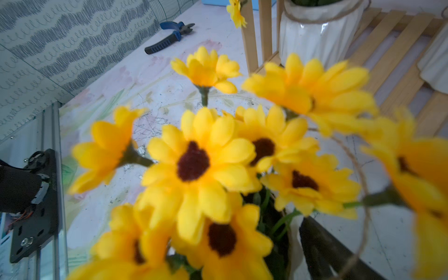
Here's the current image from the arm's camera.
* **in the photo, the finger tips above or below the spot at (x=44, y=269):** above
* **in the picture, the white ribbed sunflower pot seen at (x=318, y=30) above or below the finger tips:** above
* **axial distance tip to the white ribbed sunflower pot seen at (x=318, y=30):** 14.6 centimetres
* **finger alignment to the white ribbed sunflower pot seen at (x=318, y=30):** right: 10.7 centimetres and up: 10.9 centimetres
